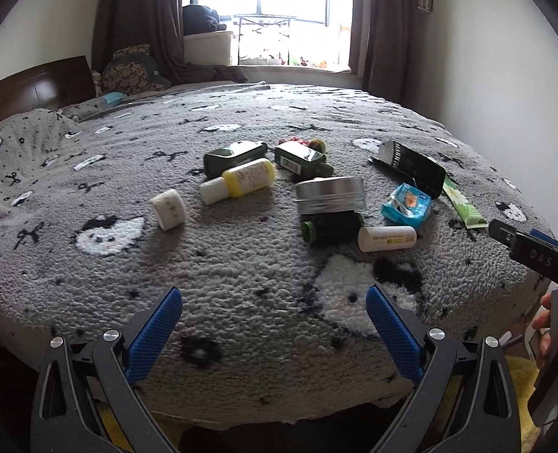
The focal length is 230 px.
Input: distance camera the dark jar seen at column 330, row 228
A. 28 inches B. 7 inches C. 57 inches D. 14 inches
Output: B
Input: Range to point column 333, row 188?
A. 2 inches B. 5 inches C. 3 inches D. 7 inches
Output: D
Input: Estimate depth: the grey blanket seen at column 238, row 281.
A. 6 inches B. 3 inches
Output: A
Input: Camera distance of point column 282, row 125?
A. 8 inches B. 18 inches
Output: B
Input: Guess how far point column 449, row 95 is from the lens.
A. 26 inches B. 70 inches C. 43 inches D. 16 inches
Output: C
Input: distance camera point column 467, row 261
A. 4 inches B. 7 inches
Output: B
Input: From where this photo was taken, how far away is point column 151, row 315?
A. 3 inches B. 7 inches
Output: A
